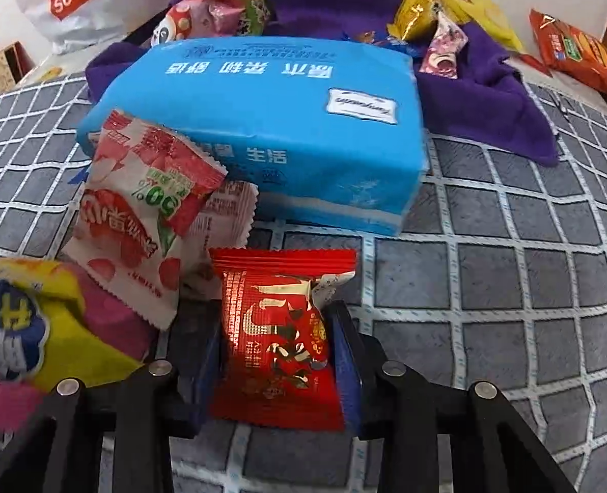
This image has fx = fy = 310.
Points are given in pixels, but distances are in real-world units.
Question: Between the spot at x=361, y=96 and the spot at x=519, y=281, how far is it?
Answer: 11.8cm.

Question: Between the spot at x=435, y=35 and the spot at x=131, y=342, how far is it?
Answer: 31.0cm.

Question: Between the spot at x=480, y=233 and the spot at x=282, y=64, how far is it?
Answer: 12.8cm.

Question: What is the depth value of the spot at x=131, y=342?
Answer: 10.3cm.

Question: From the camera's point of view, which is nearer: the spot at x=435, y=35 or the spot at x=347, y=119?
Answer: The spot at x=347, y=119.

